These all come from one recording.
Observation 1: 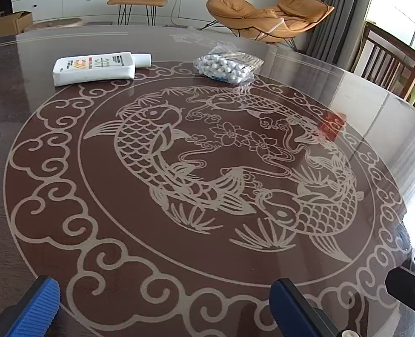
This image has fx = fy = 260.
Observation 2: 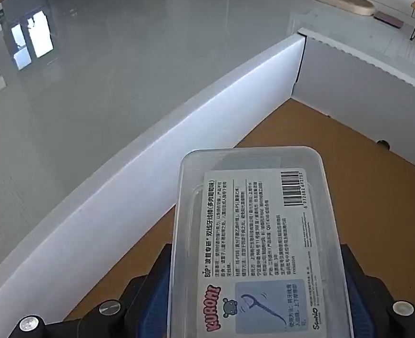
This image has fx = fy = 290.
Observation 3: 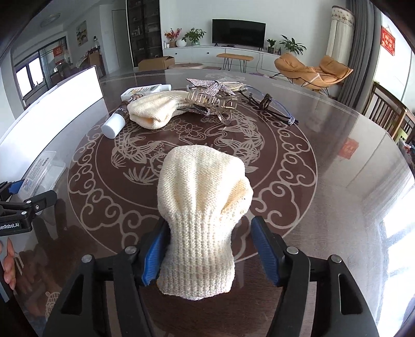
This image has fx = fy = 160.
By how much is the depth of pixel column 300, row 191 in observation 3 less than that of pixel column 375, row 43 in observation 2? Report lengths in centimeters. 149.9 centimetres
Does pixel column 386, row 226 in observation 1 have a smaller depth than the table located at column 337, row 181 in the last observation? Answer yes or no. no
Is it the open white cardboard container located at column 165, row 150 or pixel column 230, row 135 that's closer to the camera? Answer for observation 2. the open white cardboard container located at column 165, row 150
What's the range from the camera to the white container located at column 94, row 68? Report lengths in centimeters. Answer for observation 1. 23.5 centimetres
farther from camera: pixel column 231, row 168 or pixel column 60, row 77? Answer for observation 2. pixel column 60, row 77
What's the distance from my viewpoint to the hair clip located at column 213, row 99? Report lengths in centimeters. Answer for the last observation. 18.2 centimetres
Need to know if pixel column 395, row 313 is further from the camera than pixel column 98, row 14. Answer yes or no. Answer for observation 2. no
